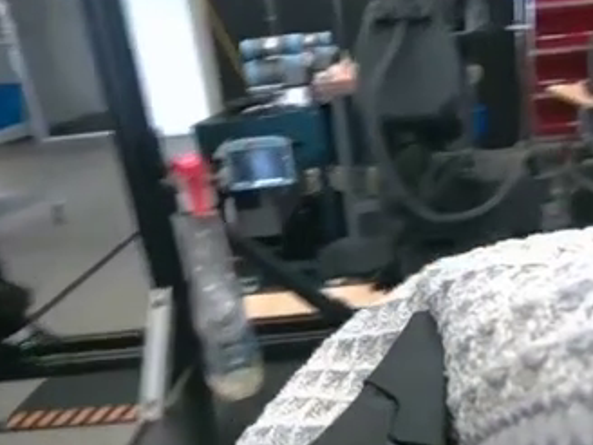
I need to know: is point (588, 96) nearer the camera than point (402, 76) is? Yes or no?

no

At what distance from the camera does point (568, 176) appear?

around 8 ft

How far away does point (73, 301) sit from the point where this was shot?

around 11 ft

